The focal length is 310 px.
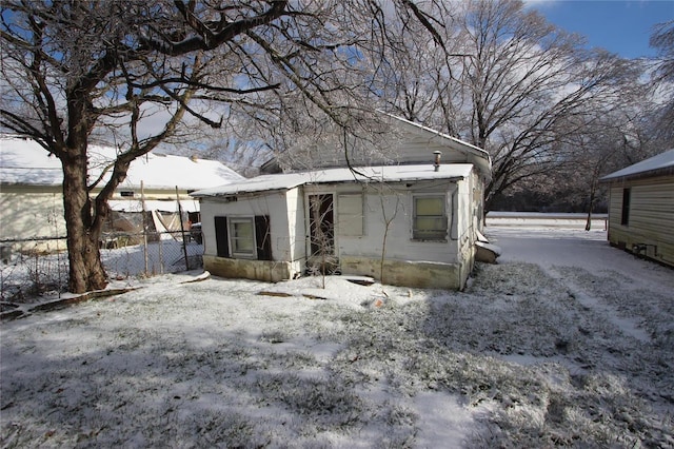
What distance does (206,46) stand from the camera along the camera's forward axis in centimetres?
399

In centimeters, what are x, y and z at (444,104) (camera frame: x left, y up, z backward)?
(-156, 173, -448)

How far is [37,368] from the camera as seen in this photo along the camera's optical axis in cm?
421

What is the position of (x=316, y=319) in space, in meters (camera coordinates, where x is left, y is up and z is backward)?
(0.40, -1.87, -6.07)

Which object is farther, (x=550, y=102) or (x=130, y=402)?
(x=550, y=102)

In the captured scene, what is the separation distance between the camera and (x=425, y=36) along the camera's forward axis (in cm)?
477

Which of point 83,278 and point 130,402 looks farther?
point 83,278

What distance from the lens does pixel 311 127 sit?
614cm

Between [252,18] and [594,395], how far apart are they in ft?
20.1

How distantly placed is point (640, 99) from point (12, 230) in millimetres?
29057

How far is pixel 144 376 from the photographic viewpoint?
3967mm

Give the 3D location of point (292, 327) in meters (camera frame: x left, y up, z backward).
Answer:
(0.82, -1.89, -5.68)

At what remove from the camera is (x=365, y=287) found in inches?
330

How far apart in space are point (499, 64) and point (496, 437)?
20.3 metres

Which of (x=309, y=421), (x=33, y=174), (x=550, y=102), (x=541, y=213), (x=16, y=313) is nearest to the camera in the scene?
(x=309, y=421)

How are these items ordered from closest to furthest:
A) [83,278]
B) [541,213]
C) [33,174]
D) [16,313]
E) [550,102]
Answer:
[16,313] < [83,278] < [33,174] < [550,102] < [541,213]

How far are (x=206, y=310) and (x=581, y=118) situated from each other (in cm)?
2064

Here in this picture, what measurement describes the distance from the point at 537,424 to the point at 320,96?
5.53 meters

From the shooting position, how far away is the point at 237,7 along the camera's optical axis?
371 cm

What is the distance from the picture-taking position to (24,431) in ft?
9.95

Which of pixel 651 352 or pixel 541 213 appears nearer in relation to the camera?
pixel 651 352

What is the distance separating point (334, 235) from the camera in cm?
929

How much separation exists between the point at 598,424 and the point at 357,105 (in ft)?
16.5
